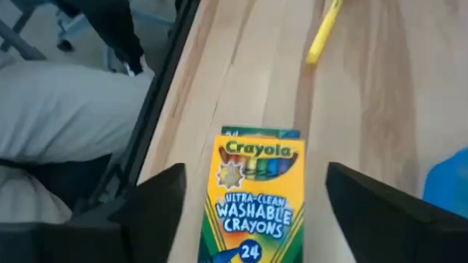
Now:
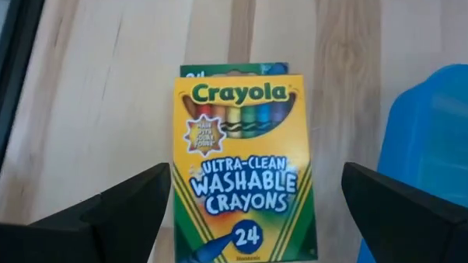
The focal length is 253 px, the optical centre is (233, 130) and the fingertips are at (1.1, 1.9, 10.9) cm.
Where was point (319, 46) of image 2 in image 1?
[365, 122]
